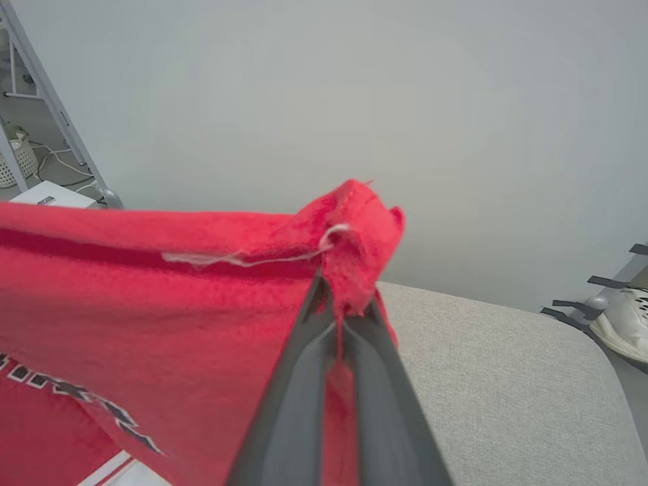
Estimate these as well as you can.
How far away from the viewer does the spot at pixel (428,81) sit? 46.4 cm
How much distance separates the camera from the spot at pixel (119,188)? 86.7 cm
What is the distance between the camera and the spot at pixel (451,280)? 72.8 cm
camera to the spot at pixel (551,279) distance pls 64.6 cm
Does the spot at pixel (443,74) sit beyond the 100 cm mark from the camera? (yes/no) No
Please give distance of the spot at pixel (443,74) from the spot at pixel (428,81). 2.1 cm
